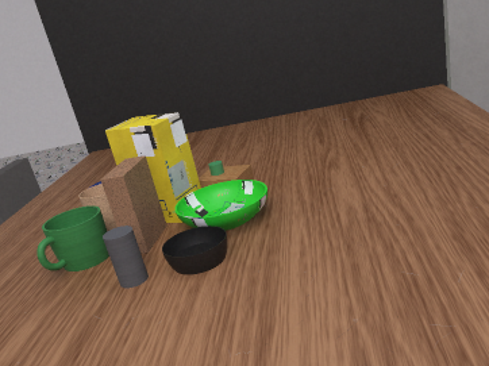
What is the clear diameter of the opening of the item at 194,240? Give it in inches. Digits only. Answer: 3.2
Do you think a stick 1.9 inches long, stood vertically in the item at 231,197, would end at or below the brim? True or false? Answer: False
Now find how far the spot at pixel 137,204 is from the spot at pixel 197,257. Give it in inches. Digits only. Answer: 5.6
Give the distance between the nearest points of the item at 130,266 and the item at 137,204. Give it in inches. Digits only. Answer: 2.2
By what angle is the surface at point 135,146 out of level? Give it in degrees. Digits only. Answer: 90
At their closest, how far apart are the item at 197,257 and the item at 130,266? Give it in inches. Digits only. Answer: 1.0
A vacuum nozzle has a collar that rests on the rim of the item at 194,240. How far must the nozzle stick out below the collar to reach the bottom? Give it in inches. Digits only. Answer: 0.9
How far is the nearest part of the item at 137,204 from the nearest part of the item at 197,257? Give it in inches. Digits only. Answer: 2.1
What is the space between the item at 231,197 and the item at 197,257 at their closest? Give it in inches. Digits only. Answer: 0.3
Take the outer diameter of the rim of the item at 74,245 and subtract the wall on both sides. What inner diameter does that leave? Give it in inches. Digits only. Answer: 2.9
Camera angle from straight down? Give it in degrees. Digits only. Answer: 71
